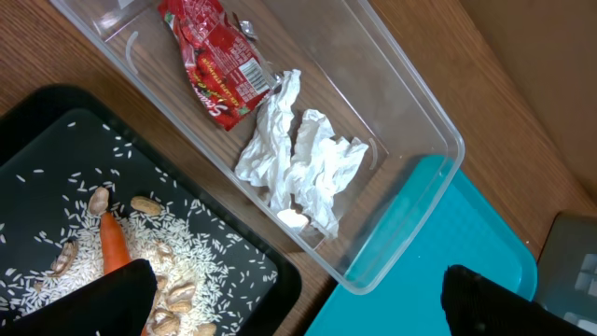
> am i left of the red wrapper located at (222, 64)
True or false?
false
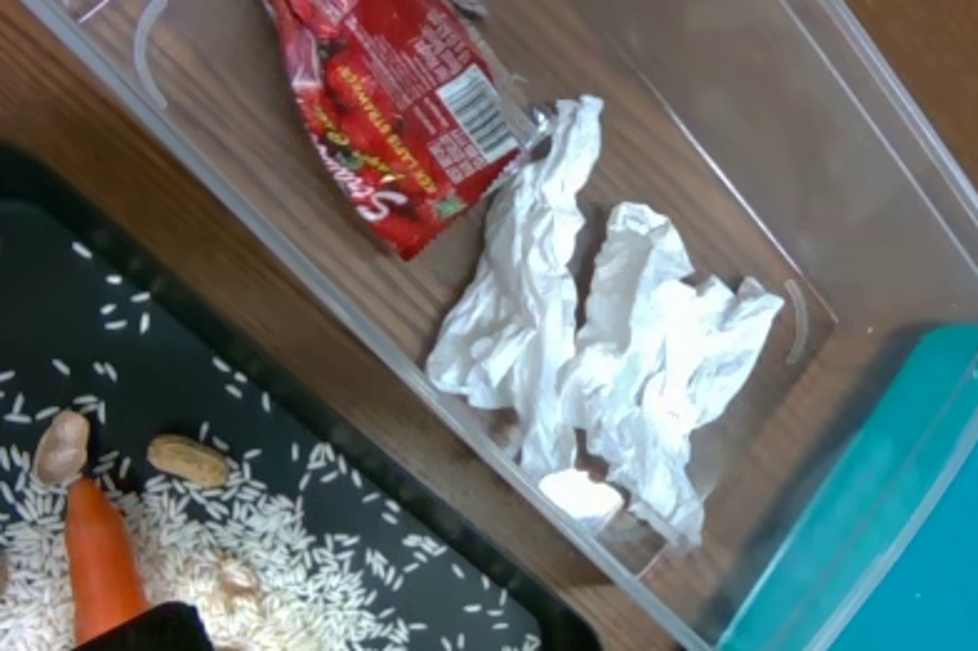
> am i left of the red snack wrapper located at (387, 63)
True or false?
false
